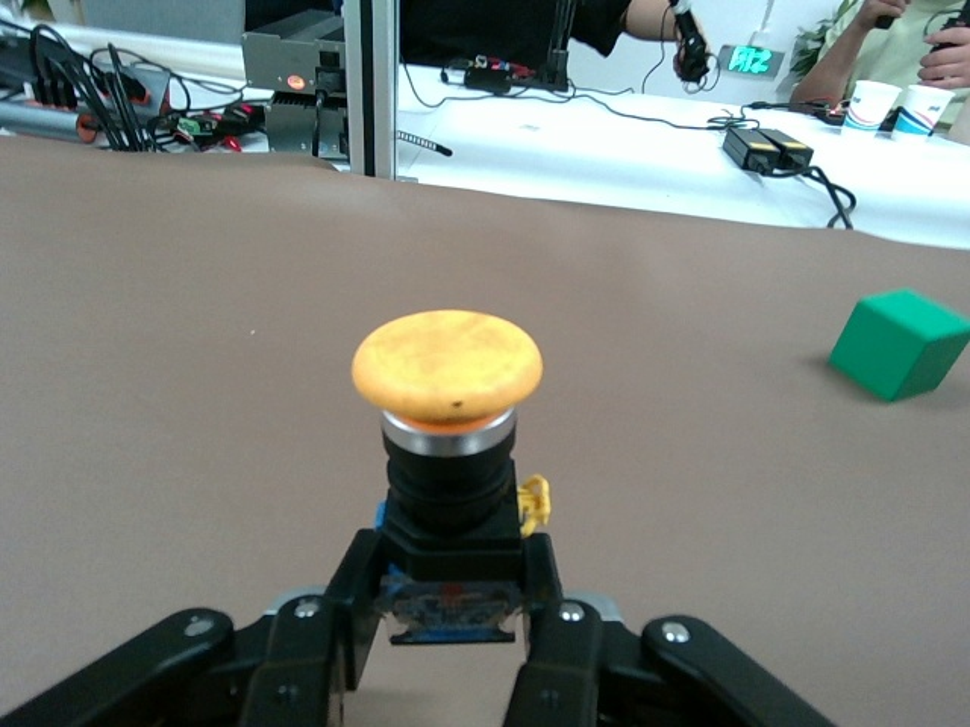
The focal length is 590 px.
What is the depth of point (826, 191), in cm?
71.3
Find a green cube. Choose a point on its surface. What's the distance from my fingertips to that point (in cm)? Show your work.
Where the fingertips would meet: at (452, 591), depth ≈ 16.4 cm
Green cube: at (901, 341), depth ≈ 34.2 cm
Forward = object depth - fingertip depth = 34.2 - 16.4 = 17.8 cm
Right of the fingertips ≈ 25.2 cm
Down from the fingertips ≈ -7.9 cm
Total distance = sqrt(forward^2 + right^2 + down^2) = sqrt(17.8^2 + 25.2^2 + (-7.9)^2) = 31.8 cm
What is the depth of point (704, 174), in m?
0.72
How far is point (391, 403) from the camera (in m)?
0.11
